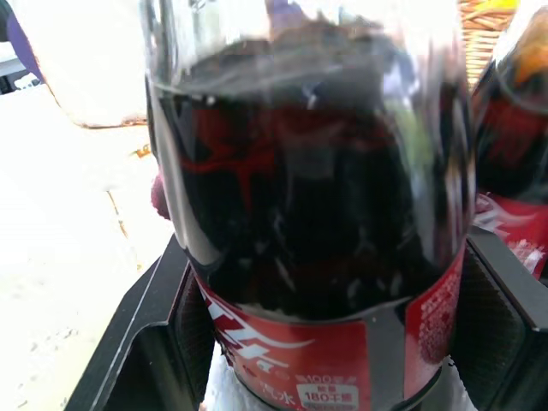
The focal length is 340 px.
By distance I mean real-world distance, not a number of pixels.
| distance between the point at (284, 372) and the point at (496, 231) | 3in |
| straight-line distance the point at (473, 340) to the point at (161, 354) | 2in |
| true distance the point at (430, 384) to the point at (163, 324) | 2in |
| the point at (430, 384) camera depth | 3in |
